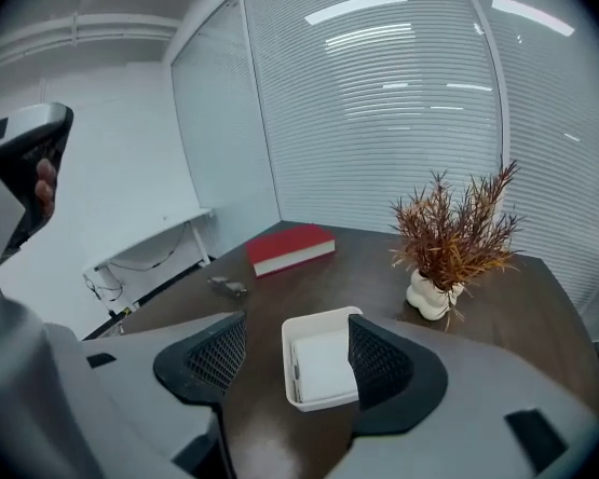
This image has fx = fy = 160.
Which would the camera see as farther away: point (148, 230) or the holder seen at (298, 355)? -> point (148, 230)
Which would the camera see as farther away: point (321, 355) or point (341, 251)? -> point (341, 251)
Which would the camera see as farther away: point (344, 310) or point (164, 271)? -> point (164, 271)
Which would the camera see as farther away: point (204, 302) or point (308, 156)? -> point (308, 156)
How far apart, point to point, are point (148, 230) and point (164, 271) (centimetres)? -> 41.9
